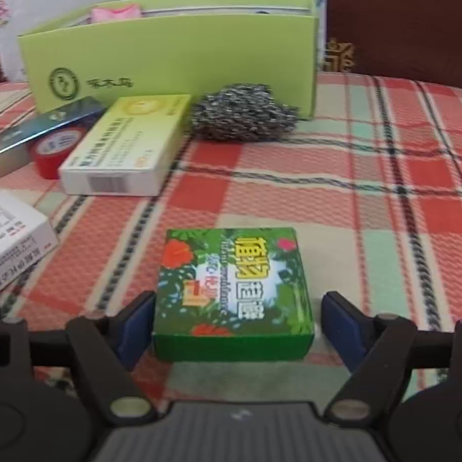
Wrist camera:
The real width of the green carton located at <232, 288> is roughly 54 mm.
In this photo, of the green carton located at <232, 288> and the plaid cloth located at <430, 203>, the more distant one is the plaid cloth.
